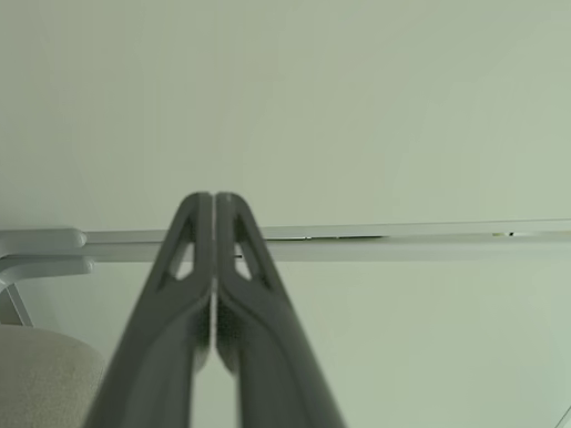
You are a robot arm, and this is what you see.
**Question:** Range to the spot at 100,248? [cm] Reply in plain English.
**Answer:** It's roughly 89.1 cm from the lens.

**Question:** Depth estimate for the spot at 217,39, please. [cm] Reply in plain English.
**Answer:** It's about 65.4 cm away.

**Question:** camera to the spot at 414,274 distance pls
[cm] Reply in plain English.
**Answer:** That's 97.6 cm.

**Question:** is the spot at 391,423 nearer to camera compared to the spot at 324,79
**Answer:** Nope.

**Question:** Tell me the distance from the camera to the spot at 497,284. [cm] Reply in plain English.
**Answer:** It's 100.8 cm away.

**Question:** What's the range from the camera to the spot at 55,257? [cm] Reply in plain English.
**Answer:** Its depth is about 89.2 cm.

